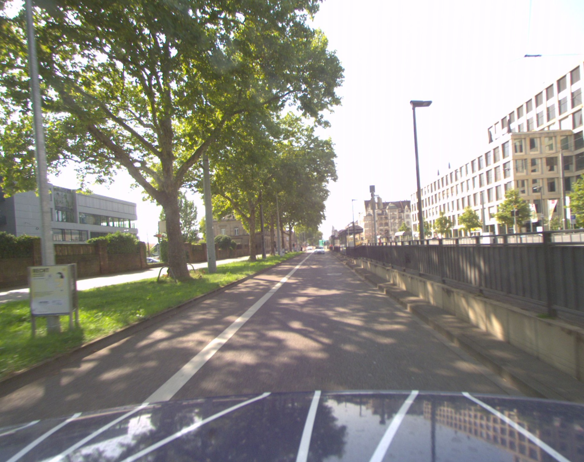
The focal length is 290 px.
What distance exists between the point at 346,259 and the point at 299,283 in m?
14.3

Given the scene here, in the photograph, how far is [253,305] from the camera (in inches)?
331

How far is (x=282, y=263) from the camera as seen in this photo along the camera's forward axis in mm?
26882

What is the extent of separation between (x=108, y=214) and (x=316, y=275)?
73.0 metres

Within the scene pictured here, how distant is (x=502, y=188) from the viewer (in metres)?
51.7

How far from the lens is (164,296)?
30.9ft

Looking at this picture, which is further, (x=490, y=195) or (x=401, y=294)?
(x=490, y=195)

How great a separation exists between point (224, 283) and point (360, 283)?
18.9 feet

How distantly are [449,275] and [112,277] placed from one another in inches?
816

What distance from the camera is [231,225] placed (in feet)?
261

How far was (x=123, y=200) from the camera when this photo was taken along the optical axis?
7874 centimetres

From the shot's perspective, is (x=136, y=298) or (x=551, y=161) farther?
(x=551, y=161)

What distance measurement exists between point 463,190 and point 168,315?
251ft

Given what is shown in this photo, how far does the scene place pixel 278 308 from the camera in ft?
25.5

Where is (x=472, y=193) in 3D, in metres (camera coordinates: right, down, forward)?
(41.58, -8.54, 62.82)

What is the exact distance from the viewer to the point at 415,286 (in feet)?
23.0

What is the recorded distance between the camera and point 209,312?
7785 mm

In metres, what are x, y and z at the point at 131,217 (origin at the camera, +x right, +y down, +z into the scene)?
(-42.05, -3.33, 81.34)

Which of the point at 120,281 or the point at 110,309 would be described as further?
the point at 120,281

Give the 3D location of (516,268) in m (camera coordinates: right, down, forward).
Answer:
(2.85, 0.48, 3.35)

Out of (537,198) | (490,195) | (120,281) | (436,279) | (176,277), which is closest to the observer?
(436,279)

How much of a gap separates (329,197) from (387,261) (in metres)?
33.4

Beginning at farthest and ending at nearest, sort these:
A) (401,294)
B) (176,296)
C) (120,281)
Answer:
(120,281) → (176,296) → (401,294)
